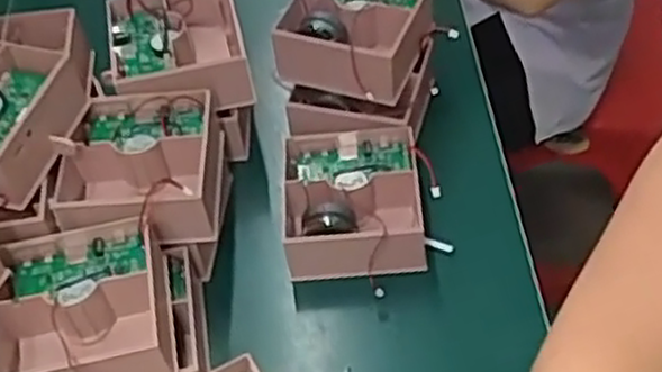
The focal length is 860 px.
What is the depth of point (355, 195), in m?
0.62
